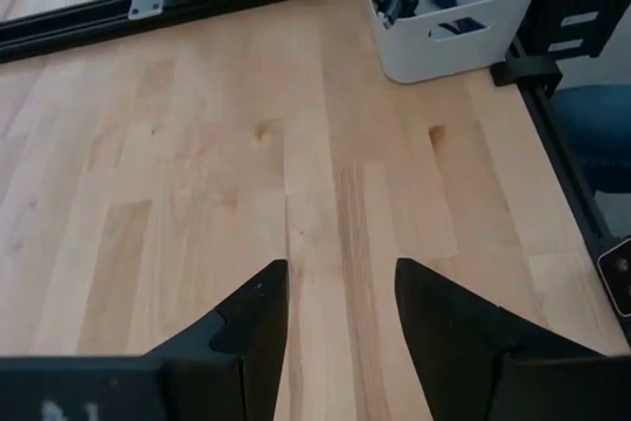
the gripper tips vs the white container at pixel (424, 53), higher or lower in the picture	lower
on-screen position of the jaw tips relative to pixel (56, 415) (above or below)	above
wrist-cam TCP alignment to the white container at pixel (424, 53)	0.099 metres right, 0.076 metres up
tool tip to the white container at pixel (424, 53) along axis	0.286 metres
